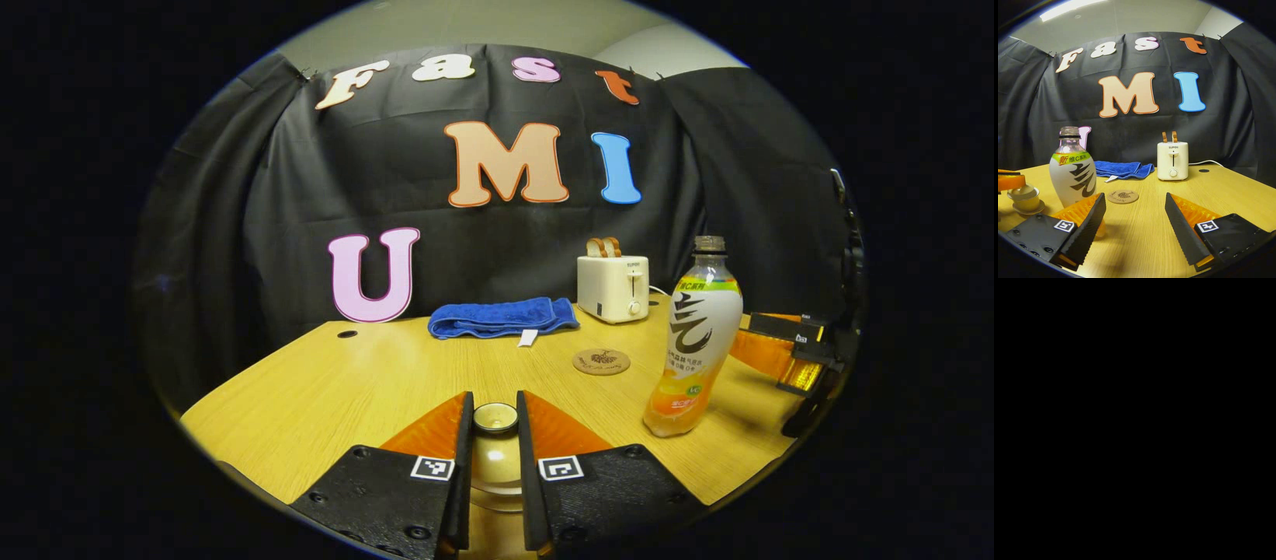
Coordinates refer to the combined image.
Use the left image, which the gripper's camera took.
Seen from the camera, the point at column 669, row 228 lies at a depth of 87.7 cm.
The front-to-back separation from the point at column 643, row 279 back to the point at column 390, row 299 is 20.4 cm.
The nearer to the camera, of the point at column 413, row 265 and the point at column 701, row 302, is the point at column 701, row 302.
